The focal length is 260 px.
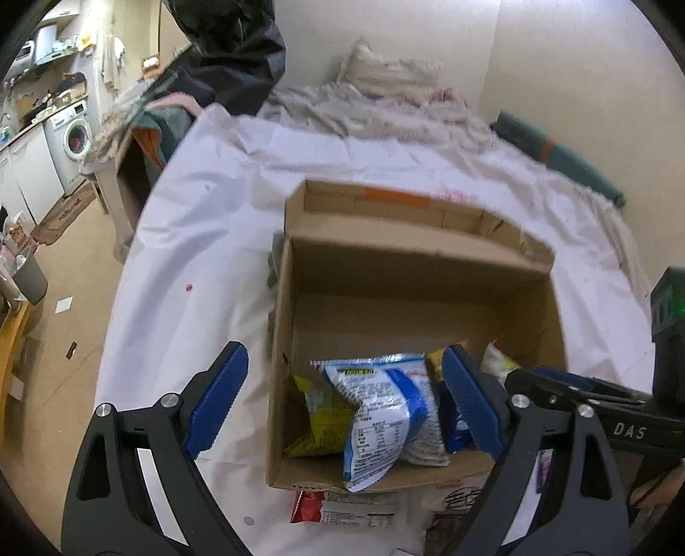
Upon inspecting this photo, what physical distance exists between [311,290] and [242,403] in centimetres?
14.2

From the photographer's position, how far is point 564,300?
35.5 cm

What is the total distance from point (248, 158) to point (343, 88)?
0.904 meters

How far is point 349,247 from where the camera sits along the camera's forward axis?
0.206 m

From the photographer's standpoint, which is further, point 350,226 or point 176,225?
point 176,225

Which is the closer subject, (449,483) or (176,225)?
(449,483)

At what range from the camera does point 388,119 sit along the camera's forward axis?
2.552 ft

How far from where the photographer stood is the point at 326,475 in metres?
0.148

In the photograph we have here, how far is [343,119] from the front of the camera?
77.6 cm

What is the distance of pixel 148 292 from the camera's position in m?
0.265

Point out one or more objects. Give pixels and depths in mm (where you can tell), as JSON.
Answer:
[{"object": "washing machine", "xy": [72, 137]}, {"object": "dark jacket", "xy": [231, 46]}, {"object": "open cardboard box", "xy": [410, 273], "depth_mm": 243}, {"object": "sheet", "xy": [205, 239], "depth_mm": 352}]

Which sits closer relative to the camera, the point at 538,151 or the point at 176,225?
the point at 176,225

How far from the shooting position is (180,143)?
13.90 inches

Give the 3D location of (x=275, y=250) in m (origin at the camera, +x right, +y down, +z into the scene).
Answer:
(-0.088, -0.031, 0.329)

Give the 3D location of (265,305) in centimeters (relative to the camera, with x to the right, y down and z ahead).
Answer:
(-9.8, 3.8, 31.7)

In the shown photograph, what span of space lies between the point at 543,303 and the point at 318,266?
25.2cm

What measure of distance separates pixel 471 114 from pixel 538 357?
119.3 centimetres

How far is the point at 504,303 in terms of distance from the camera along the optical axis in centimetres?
30.8
